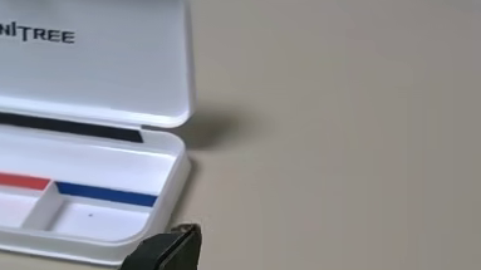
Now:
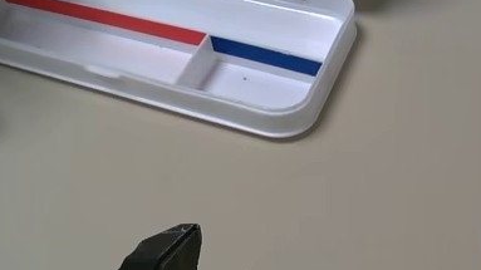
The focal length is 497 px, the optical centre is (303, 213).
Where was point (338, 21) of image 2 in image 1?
[172, 158]
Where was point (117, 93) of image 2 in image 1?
out of view
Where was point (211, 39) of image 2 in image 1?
[56, 184]
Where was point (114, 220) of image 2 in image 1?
out of view
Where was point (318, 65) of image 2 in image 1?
[154, 198]
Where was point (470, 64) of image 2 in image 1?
[286, 183]
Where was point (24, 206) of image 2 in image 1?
out of view
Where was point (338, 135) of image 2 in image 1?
hidden
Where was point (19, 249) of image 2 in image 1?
out of view
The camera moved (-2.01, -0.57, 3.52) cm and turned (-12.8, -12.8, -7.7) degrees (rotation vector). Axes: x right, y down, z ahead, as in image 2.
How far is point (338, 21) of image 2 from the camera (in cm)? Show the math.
Match in image 1: (172, 158)
Lens distortion: small
With the camera's turn undone = (172, 158) rotated by (12.8, 12.8, 7.7) degrees = (298, 34)
Shift in x = 298 - 338 = -40 px
Pixels from centre = 298 - 303 = -5 px
Depth = (focal length * move right - pixels from centre * move ahead) / shift = (497 * (-2.01) - (-5) * 3.52) / (-40) = (-998.97 - (-17.6)) / (-40) = -981.37 / (-40) = 24.5 cm
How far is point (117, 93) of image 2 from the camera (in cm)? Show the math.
Match in image 1: out of view, so can't triangulate
Depth ≈ 23.2 cm
